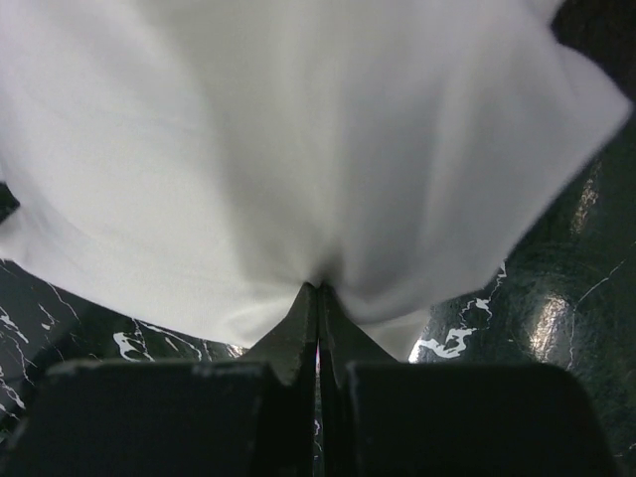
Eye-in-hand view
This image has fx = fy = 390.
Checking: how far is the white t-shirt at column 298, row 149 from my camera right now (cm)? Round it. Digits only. 12
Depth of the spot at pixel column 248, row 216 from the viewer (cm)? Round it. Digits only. 14
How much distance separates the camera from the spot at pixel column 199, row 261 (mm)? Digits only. 153
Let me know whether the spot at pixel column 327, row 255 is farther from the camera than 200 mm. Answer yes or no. no
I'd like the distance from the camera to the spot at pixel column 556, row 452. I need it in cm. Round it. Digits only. 3
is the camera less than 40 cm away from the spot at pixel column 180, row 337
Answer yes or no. yes
